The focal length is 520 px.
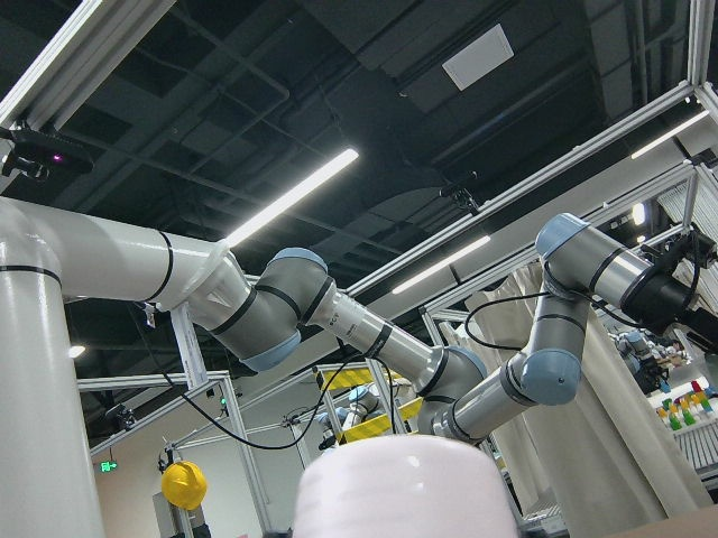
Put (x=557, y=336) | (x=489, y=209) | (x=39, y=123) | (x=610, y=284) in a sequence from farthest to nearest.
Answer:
(x=489, y=209) > (x=557, y=336) > (x=610, y=284) > (x=39, y=123)

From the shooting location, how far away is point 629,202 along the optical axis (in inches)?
75.94

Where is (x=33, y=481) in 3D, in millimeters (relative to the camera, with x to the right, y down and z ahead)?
(-337, 221, 531)

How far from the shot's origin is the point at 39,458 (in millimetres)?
543

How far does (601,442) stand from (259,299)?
1.423m

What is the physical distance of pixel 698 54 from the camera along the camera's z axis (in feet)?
3.716

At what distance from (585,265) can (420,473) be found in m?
0.620

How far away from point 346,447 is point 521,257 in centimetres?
196.5

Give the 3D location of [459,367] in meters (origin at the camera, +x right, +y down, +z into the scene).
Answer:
(0.219, 0.221, 1.149)

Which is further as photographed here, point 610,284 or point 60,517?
point 610,284

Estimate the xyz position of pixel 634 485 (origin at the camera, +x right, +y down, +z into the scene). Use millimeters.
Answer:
(906, 723, 1709)

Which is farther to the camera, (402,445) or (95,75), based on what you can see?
(95,75)

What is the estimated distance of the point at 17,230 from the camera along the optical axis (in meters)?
0.626

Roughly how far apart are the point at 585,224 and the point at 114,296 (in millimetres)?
709

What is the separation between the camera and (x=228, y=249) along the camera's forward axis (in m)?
0.932

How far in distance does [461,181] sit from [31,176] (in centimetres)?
118.6

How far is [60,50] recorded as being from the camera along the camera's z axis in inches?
22.74

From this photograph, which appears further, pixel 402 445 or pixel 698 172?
pixel 698 172

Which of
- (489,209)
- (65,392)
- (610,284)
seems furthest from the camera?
(489,209)

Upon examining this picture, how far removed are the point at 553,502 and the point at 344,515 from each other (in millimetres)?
2297

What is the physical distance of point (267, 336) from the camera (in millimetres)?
951

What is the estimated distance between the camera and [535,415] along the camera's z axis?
77.86 inches

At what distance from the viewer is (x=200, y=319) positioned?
2.982 feet
